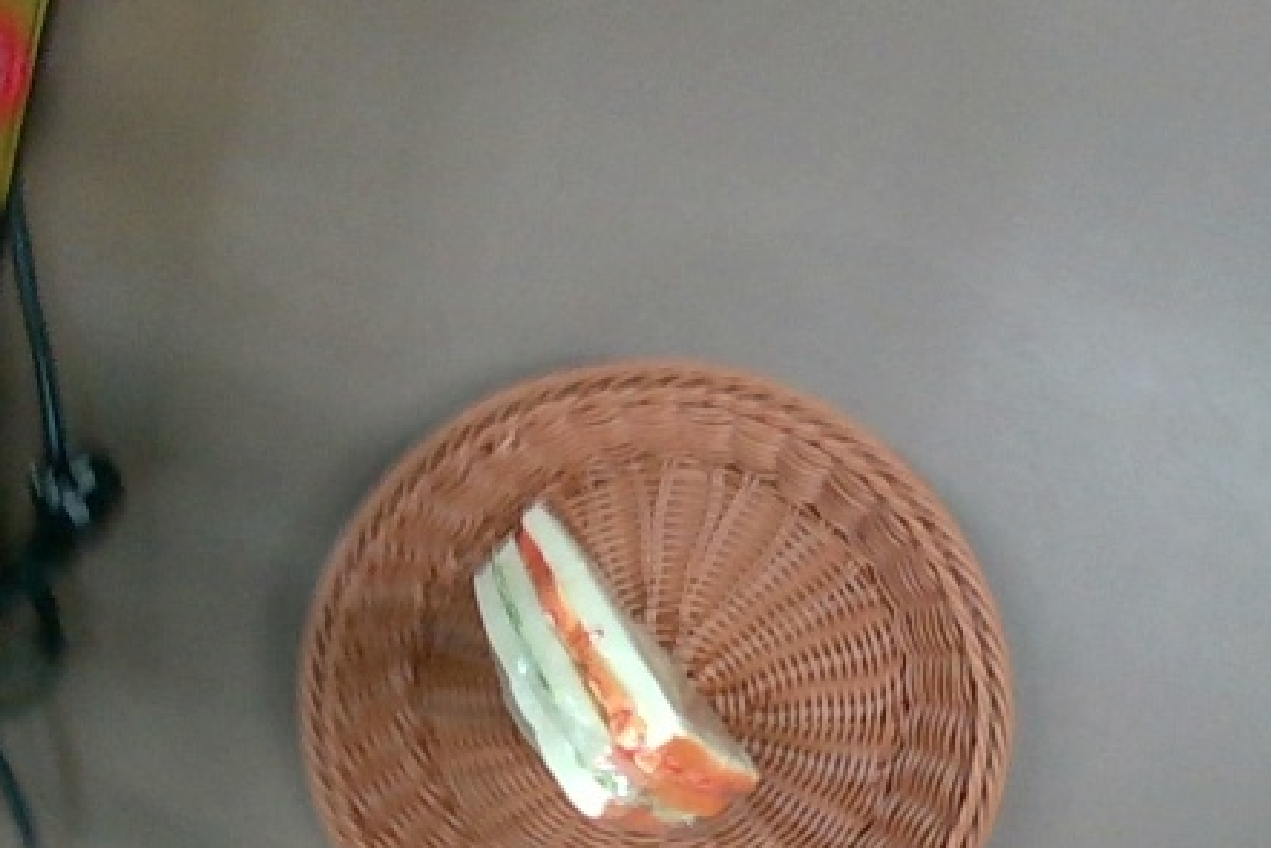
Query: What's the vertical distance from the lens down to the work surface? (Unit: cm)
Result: 50.1
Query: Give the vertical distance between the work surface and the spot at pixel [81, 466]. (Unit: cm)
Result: 2.2
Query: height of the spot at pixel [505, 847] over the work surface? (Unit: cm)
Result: 1.7
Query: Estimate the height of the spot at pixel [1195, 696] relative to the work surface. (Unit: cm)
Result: 0.0
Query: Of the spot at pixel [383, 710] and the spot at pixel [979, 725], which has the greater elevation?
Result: spot at pixel [979, 725]
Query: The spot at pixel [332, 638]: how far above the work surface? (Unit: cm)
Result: 5.4
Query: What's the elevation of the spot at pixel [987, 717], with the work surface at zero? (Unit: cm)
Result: 4.9
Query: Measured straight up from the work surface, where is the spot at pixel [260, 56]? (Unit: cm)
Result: 0.0
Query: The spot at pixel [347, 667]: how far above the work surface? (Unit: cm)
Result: 4.4
